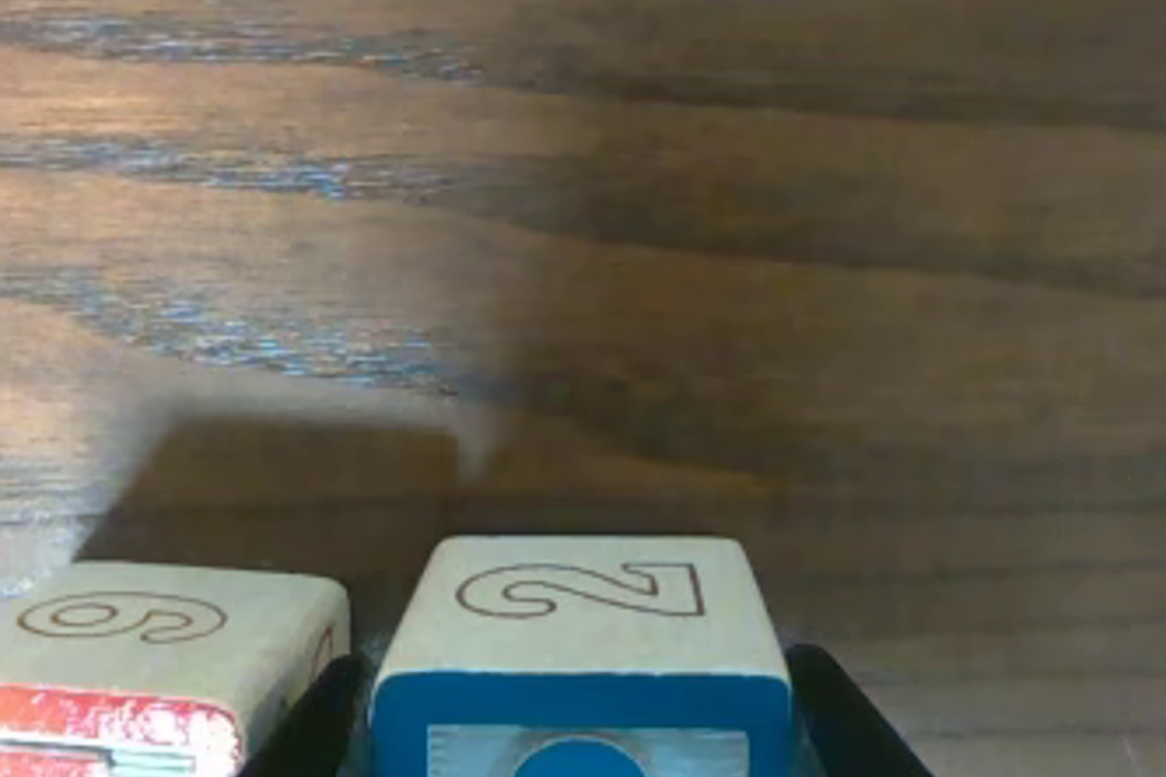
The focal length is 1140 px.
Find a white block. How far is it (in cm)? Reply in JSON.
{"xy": [583, 719], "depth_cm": 7.9}
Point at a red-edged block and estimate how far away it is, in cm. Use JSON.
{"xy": [68, 729], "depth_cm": 8.4}
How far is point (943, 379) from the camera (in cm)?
10.6
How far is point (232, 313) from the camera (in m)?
0.11
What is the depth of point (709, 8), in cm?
10.5
